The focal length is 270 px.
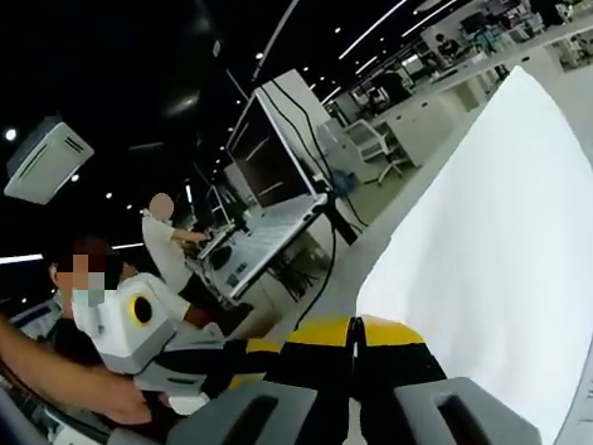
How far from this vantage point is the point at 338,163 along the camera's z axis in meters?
3.875

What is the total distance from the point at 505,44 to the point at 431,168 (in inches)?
114.29

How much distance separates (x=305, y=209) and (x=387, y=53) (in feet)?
18.771

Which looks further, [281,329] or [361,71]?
[361,71]

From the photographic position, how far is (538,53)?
105.2 centimetres

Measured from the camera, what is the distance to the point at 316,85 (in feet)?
16.702

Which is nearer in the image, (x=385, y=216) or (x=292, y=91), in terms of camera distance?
(x=385, y=216)

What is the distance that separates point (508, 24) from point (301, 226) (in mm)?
5103

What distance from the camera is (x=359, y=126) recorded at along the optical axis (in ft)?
10.006

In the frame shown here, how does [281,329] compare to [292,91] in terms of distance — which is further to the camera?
[292,91]

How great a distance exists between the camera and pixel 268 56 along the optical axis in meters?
3.779

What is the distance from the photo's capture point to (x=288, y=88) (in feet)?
14.474

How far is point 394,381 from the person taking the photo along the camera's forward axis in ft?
0.202

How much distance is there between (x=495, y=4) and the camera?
2.330m

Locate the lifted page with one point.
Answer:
(490, 260)

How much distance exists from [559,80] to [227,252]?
116.0cm

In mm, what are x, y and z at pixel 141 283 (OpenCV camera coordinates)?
(-137, 54, 200)

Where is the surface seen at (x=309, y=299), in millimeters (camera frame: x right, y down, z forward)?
(21, 151, 508)
